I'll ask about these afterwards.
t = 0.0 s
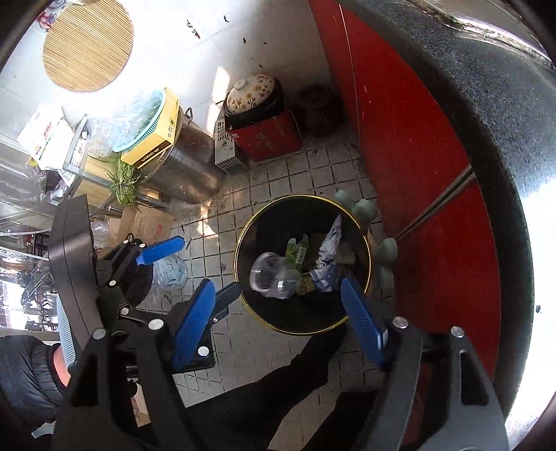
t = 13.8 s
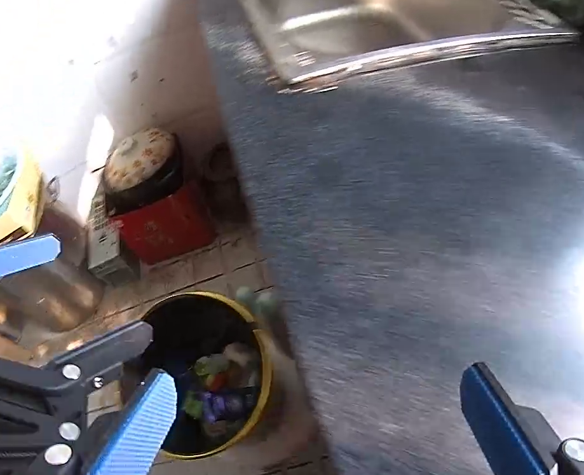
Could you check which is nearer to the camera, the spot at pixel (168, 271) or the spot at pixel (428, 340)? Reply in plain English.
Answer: Between the spot at pixel (168, 271) and the spot at pixel (428, 340), the one more in the foreground is the spot at pixel (428, 340).
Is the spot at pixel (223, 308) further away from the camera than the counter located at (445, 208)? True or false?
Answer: true
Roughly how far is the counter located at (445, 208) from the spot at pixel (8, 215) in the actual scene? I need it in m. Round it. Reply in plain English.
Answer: The 3D distance between the counter located at (445, 208) and the spot at pixel (8, 215) comes to 0.98 m.
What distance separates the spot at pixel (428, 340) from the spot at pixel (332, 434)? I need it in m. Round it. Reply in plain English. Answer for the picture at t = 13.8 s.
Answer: The spot at pixel (428, 340) and the spot at pixel (332, 434) are 0.08 m apart.
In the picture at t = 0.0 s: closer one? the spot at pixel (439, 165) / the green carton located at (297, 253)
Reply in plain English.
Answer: Of the spot at pixel (439, 165) and the green carton located at (297, 253), the lower depth value goes to the spot at pixel (439, 165).
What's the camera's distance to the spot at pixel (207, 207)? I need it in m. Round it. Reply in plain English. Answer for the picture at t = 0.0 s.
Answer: The z-distance from the camera to the spot at pixel (207, 207) is 1.09 m.
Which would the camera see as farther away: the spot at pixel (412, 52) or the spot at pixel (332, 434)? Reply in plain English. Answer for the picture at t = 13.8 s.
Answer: Checking the spot at pixel (412, 52) against the spot at pixel (332, 434), the farther from the camera turns out to be the spot at pixel (412, 52).
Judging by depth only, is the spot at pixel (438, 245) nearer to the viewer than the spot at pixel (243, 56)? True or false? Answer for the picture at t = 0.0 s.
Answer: true
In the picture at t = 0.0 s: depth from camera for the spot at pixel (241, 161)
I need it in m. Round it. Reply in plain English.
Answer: The spot at pixel (241, 161) is at a depth of 0.96 m.
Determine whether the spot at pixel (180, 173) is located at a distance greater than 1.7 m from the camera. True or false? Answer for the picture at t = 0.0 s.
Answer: false
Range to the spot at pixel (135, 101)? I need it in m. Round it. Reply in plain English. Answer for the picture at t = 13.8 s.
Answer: The estimated depth of the spot at pixel (135, 101) from the camera is 1.03 m.
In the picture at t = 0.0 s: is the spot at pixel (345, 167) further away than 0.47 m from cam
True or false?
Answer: true
